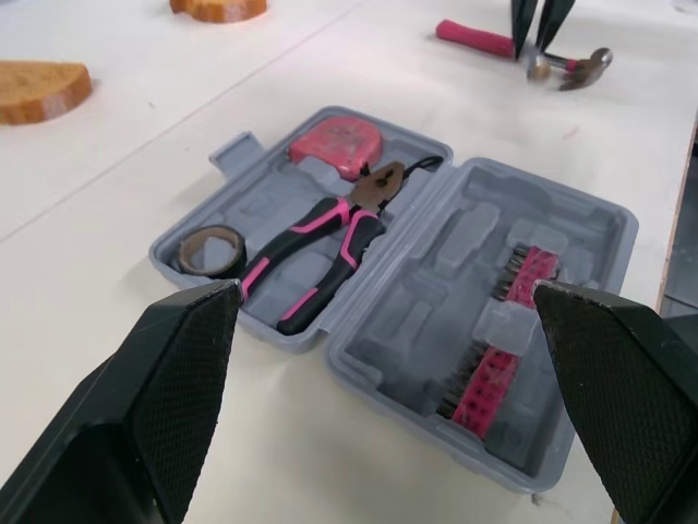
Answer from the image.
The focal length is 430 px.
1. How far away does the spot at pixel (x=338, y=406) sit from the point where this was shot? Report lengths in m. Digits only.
0.214
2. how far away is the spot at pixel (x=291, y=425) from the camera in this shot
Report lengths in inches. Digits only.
8.2
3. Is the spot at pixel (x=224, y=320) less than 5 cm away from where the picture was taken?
No.
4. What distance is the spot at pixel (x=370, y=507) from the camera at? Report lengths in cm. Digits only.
18.6
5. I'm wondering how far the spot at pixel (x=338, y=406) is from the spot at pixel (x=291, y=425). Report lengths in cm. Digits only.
2.4
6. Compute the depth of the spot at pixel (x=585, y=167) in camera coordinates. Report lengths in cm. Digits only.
33.7
